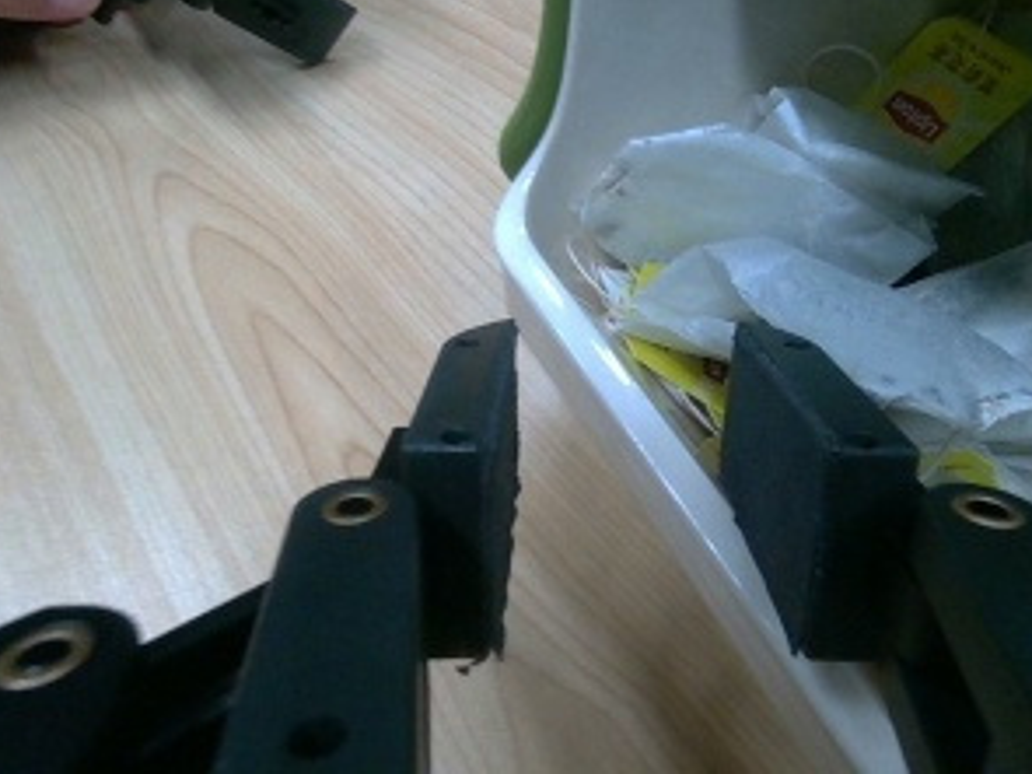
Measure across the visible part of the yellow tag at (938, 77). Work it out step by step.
Real size: about 2.4 cm
Edges: (903, 49), (995, 124)
Size in the image = sqrt((995 - 903)^2 + (124 - 49)^2) = 119 px
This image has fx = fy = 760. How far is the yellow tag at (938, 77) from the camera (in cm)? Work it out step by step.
Distance = focal length * real size / size in the image = 760 * 2.4 / 119 = 15.3 cm
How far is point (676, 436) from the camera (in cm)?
9.2
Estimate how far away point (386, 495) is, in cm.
7.2
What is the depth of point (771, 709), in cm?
14.1
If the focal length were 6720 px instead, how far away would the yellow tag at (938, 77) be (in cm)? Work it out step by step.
Distance = focal length * real size / size in the image = 6720 * 2.4 / 119 = 135.5 cm
